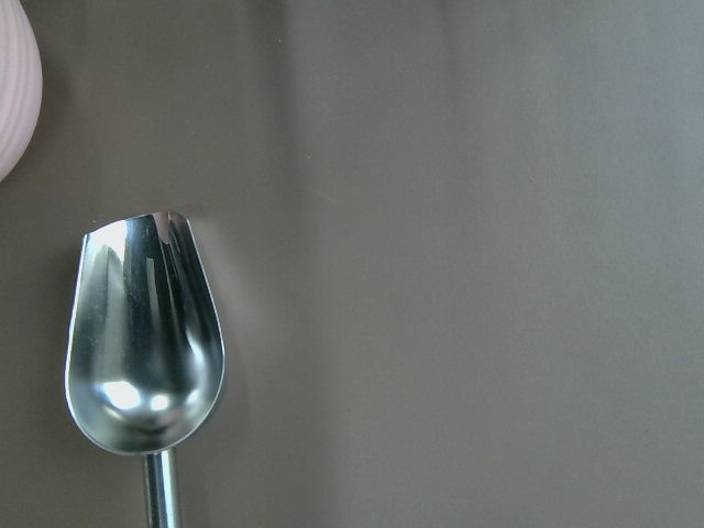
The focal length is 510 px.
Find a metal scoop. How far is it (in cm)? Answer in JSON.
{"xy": [145, 362], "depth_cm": 31.2}
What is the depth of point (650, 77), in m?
0.323
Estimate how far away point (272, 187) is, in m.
0.336
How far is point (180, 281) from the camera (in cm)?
31.7
